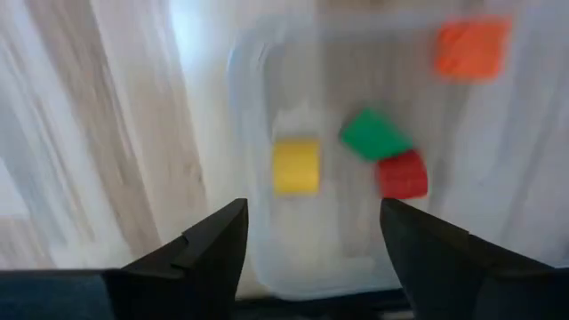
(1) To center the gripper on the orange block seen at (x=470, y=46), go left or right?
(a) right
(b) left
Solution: a
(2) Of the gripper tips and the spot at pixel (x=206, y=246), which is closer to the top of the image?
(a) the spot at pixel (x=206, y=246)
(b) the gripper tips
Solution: b
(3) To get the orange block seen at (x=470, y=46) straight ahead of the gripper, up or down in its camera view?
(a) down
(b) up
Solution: b
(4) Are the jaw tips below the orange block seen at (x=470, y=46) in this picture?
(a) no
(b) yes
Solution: b
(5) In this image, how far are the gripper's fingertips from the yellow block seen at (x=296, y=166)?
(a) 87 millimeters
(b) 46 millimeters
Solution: a
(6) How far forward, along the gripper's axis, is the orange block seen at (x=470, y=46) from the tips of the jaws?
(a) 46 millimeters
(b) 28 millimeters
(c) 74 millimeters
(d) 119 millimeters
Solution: c
